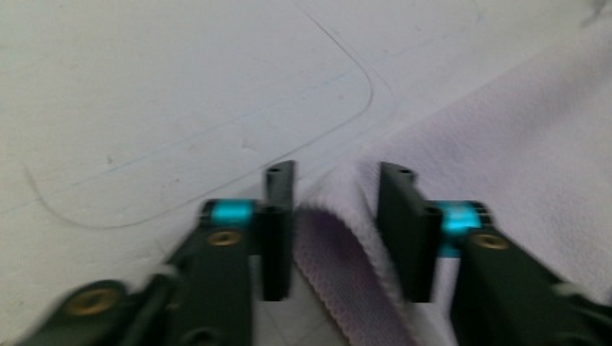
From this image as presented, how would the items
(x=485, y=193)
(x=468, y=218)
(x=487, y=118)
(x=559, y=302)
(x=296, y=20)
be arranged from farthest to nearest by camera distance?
(x=296, y=20), (x=487, y=118), (x=485, y=193), (x=468, y=218), (x=559, y=302)

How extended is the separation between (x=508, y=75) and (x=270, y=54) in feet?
0.44

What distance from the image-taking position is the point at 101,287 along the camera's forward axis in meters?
0.06

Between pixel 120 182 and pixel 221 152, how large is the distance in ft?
0.12

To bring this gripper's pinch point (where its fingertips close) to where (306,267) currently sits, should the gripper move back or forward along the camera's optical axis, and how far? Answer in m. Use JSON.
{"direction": "back", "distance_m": 0.028}

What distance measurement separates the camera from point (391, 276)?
8.5cm

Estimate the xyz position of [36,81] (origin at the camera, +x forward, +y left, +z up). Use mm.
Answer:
(122, 106, 36)

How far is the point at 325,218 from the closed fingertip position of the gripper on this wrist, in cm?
2.4

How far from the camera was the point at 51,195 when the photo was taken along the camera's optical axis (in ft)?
0.33

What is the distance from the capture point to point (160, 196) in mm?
106

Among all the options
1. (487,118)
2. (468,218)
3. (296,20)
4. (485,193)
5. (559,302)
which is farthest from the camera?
(296,20)

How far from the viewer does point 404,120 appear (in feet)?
0.48

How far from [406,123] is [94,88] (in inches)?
5.26

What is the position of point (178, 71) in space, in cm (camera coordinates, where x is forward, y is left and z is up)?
(13.8, 5.7, 4.5)

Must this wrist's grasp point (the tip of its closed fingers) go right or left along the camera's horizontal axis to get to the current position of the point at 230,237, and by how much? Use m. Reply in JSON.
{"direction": "left", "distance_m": 0.026}

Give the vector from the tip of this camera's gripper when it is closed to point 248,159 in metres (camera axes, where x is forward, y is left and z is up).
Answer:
(0.007, 0.032, 0.013)

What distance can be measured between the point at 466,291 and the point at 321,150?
7.8 cm

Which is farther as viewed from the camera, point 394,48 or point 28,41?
point 394,48

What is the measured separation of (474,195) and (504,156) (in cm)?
3.7

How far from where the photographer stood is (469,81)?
0.17 metres

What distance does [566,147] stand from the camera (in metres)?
0.16

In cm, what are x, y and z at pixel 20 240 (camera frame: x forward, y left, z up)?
(9.1, 8.4, -2.0)

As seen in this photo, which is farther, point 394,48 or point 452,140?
point 394,48

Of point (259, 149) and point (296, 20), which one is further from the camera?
point (296, 20)

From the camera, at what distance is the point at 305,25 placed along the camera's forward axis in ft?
0.57

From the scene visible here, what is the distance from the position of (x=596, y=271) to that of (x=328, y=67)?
134mm

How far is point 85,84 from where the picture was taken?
0.411 ft
